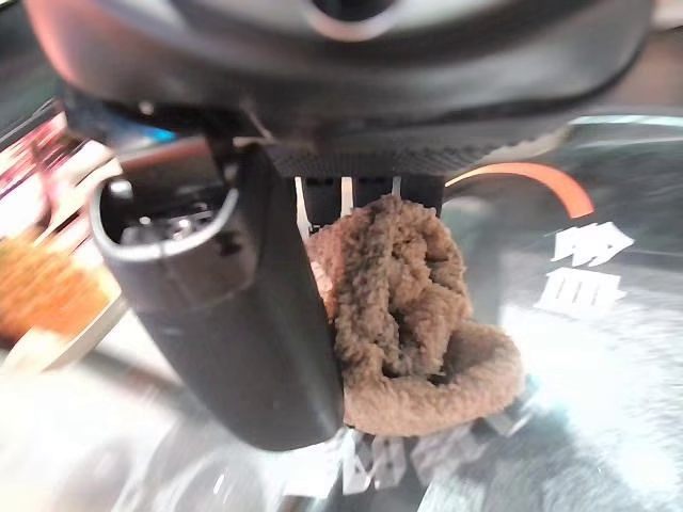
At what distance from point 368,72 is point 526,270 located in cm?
17.5

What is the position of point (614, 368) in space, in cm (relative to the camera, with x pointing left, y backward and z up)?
(-11.2, -13.1, -4.2)

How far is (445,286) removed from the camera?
4.06 inches

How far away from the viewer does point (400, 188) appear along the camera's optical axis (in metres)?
0.114

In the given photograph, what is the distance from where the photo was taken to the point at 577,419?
126 mm

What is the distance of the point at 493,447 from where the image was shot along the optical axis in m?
0.134

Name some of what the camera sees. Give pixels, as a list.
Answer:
- cloth [411,310]

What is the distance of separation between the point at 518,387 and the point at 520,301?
87 mm

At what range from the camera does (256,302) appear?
2.16 inches

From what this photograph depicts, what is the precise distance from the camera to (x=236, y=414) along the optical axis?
0.072m

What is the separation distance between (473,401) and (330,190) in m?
0.086

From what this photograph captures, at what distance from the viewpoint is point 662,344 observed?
129 mm

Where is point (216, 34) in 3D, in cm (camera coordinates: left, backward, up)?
(1.6, -4.1, 2.9)

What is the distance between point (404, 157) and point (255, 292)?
46mm

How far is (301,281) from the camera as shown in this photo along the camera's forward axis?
0.063 m

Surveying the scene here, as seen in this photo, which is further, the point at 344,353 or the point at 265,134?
the point at 344,353

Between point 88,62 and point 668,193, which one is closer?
point 88,62

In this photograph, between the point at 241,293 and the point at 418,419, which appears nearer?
the point at 241,293
